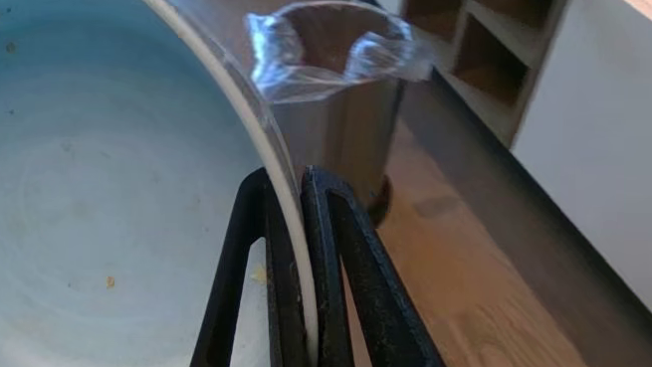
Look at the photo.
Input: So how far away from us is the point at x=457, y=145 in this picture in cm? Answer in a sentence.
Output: Its depth is about 119.5 cm.
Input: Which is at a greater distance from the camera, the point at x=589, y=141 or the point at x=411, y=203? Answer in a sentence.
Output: The point at x=411, y=203 sits farther back.
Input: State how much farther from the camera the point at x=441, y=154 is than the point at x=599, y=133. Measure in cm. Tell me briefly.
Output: Around 33.6 cm deeper.
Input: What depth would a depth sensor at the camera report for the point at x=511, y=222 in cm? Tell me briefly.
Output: Looks like 107.3 cm.
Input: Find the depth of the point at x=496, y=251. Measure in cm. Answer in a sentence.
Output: I'd estimate 103.1 cm.
